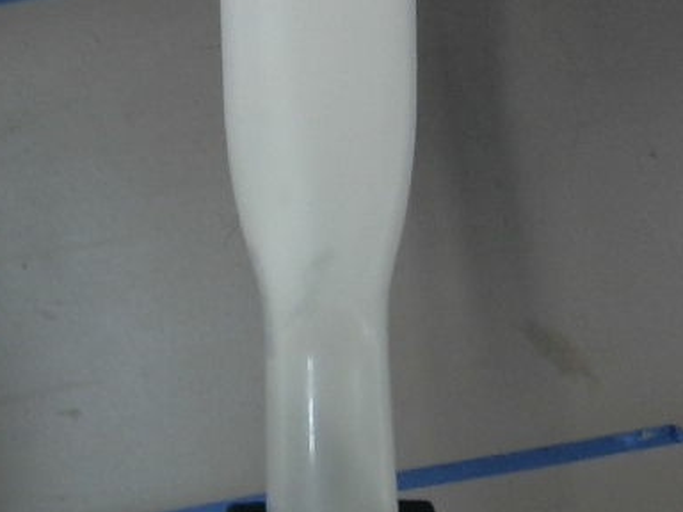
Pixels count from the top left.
The 3D distance between the surface at column 470, row 488 and the surface at column 344, row 363 comes to 9.9 inches.
The surface at column 132, row 360 has a depth from the camera of 13.8 inches.
Along the camera's viewing axis, the surface at column 523, row 232 is 14.2 inches out.
The surface at column 4, row 196 and the surface at column 132, row 360 sit about 3.4 inches from each other.
From where the picture was taken, the surface at column 470, row 488 is about 14.7 inches away.
The surface at column 586, row 504 is at a depth of 15.0 inches.
The image puts the surface at column 344, row 363 at a depth of 5.6 inches.
